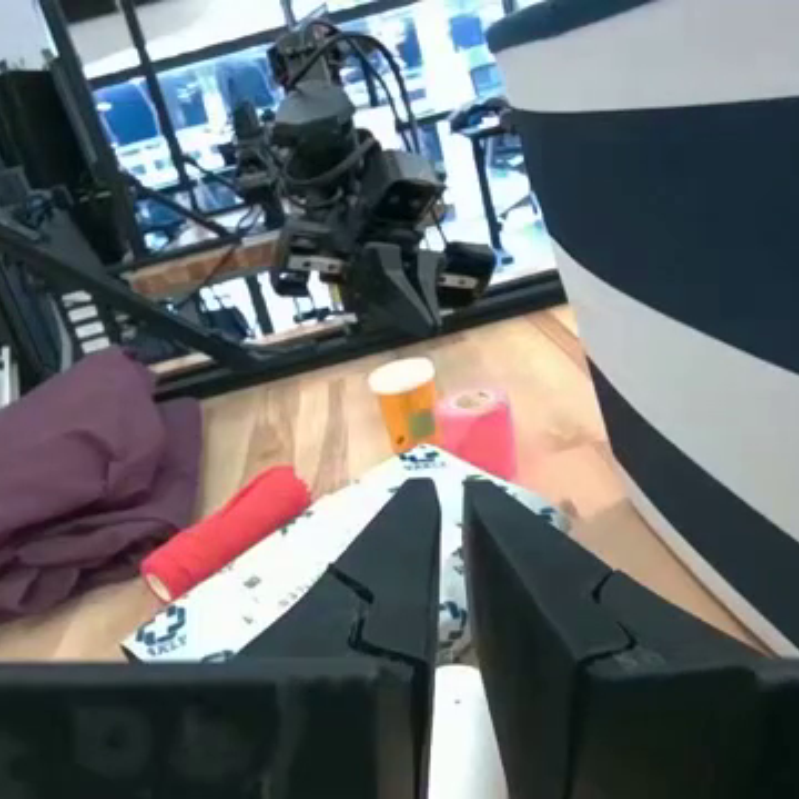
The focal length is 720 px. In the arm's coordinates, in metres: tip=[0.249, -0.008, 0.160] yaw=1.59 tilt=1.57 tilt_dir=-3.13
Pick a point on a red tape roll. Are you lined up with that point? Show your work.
Red tape roll: pixel (269, 502)
Where the gripper would land if lowered vertically: below the picture
Offset right in the picture ≈ -0.128 m
Offset up in the picture ≈ 0.298 m
Picture right, in the arm's axes = (cos(yaw), sin(yaw)) = (cos(1.59), sin(1.59)) = (-0.019, 1.000)
Picture up, in the arm's axes = (-sin(yaw), cos(yaw)) = (-1.000, -0.019)
Move = offset right × picture right + offset up × picture up = -0.128 × (-0.019, 1.000) + 0.298 × (-1.000, -0.019) = (-0.296, -0.134) m
Target = tip + move = (0.249, -0.008) + (-0.296, -0.134) = (-0.047, -0.142) m
Length of the move = √((-0.296)² + (-0.134)²) = 0.325 m
Lined up (within 0.02 m)? 0.325 ≥ 0.02, so no
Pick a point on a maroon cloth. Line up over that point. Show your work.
Maroon cloth: pixel (67, 496)
Where the gripper would land if lowered vertically: below the picture
Offset right in the picture ≈ -0.251 m
Offset up in the picture ≈ 0.305 m
Picture right, in the arm's axes = (cos(yaw), sin(yaw)) = (cos(1.59), sin(1.59)) = (-0.019, 1.000)
Picture up, in the arm's axes = (-sin(yaw), cos(yaw)) = (-1.000, -0.019)
Move = offset right × picture right + offset up × picture up = -0.251 × (-0.019, 1.000) + 0.305 × (-1.000, -0.019) = (-0.300, -0.257) m
Target = tip + move = (0.249, -0.008) + (-0.300, -0.257) = (-0.051, -0.265) m
Length of the move = √((-0.300)² + (-0.257)²) = 0.395 m
Lined up before moving (within 0.02 m)? 0.395 ≥ 0.02, so no
